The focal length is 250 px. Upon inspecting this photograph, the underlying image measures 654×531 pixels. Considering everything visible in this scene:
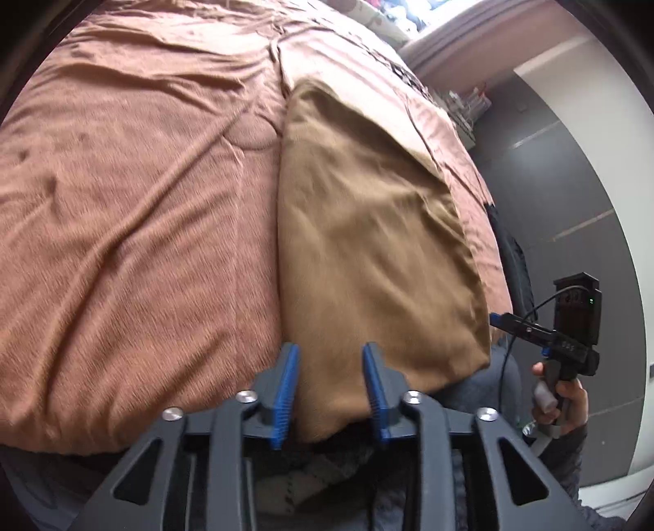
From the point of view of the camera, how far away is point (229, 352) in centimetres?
12.4

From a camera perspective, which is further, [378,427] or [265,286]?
[265,286]

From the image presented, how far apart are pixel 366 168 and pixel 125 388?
229mm

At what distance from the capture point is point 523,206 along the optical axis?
120.9cm

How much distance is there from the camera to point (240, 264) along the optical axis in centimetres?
14.7

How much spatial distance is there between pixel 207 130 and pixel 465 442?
24.7 cm

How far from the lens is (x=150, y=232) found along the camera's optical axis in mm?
116

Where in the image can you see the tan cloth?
[368, 244]

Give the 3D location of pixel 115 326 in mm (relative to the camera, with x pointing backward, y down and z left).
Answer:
(-91, 21, 106)

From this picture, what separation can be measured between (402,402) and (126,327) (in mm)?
128

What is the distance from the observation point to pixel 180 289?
4.73 inches

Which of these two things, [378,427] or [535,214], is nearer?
[378,427]

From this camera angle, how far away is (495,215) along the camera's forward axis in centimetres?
59.0

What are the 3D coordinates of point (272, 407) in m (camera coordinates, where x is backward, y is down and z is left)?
(-0.071, 0.038, 0.017)

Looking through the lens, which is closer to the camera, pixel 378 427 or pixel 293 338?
pixel 378 427

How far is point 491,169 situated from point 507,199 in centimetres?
24.8

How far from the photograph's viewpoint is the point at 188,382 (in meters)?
0.106

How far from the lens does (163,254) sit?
0.119m
